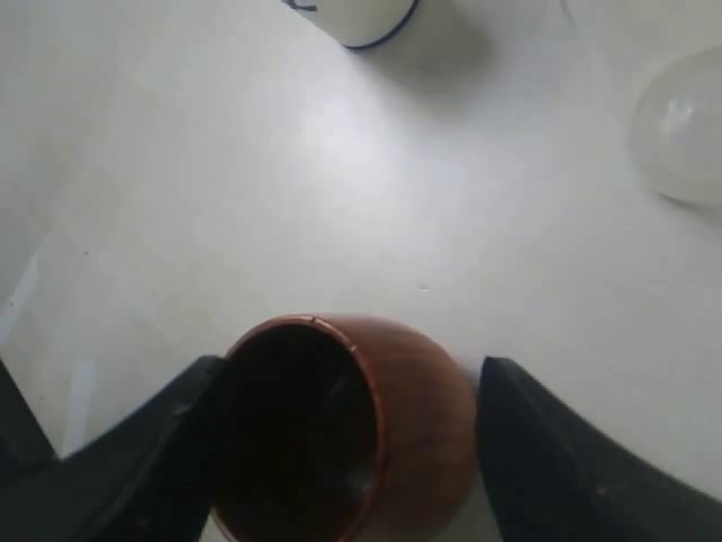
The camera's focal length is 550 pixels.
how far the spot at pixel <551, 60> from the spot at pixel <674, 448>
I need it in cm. Around 14.9 cm, point to point.
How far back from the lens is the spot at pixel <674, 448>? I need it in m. That's 0.172 m.
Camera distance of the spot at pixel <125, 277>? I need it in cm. 34.2 cm or so.
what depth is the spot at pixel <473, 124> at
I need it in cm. Depth: 23.8 cm.
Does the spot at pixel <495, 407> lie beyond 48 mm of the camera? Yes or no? Yes
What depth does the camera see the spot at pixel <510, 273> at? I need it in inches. The depth is 8.4 in.
